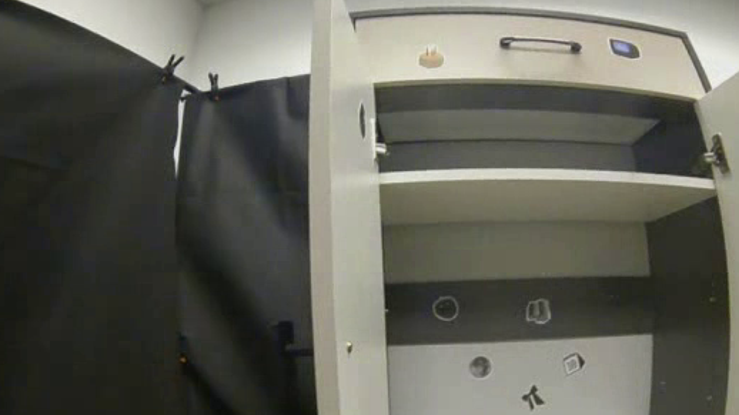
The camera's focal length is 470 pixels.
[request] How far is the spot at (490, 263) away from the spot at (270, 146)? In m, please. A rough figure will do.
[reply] About 0.84 meters
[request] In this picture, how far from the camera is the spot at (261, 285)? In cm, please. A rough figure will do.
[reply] About 120 centimeters
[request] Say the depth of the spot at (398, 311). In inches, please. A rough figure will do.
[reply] About 29 inches
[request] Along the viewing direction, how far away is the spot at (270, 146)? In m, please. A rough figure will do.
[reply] About 1.35 meters
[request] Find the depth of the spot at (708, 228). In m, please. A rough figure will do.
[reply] About 0.52 meters
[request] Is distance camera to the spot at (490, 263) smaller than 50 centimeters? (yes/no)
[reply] No
